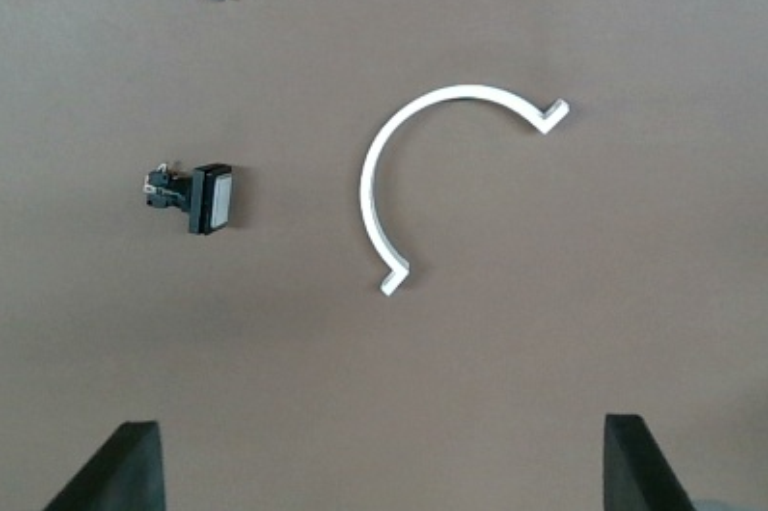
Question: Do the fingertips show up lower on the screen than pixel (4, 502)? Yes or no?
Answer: No

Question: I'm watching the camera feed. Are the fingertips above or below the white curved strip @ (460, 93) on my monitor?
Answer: Below

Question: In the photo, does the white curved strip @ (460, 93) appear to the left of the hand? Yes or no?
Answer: No

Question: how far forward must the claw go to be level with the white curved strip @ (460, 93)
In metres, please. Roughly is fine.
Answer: ~0.41 metres

